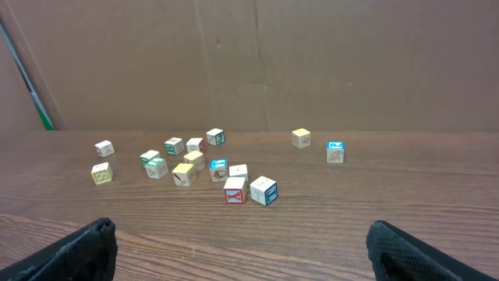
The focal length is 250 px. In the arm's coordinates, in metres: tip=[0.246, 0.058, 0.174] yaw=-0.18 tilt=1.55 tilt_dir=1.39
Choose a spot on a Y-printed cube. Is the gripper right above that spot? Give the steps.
Y-printed cube: pixel (263, 186)
Where the gripper would land: below the picture
Offset right in the picture ≈ 0.004 m
Offset up in the picture ≈ 0.246 m
Picture right, in the arm's axes = (cos(yaw), sin(yaw)) = (cos(-0.18), sin(-0.18)) = (0.984, -0.179)
Picture up, in the arm's axes = (-sin(yaw), cos(yaw)) = (0.179, 0.984)
Move = offset right * picture right + offset up * picture up = 0.004 * (0.984, -0.179) + 0.246 * (0.179, 0.984) = (0.048, 0.241) m
New position = tip + move = (0.246, 0.058) + (0.048, 0.241) = (0.294, 0.299) m
Distance to move = sqrt(0.048^2 + 0.241^2) = 0.246 m
Lined up (within 0.02 m)? 0.246 >= 0.02, so no
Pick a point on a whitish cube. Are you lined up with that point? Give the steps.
Whitish cube: pixel (219, 172)
Where the gripper would land: below the picture
Offset right in the picture ≈ -0.074 m
Offset up in the picture ≈ 0.316 m
Picture right, in the arm's axes = (cos(yaw), sin(yaw)) = (cos(-0.18), sin(-0.18)) = (0.984, -0.179)
Picture up, in the arm's axes = (-sin(yaw), cos(yaw)) = (0.179, 0.984)
Move = offset right * picture right + offset up * picture up = -0.074 * (0.984, -0.179) + 0.316 * (0.179, 0.984) = (-0.016, 0.324) m
New position = tip + move = (0.246, 0.058) + (-0.016, 0.324) = (0.230, 0.382) m
Distance to move = sqrt((-0.016)^2 + 0.324^2) = 0.324 m
Lined up (within 0.02 m)? 0.324 >= 0.02, so no
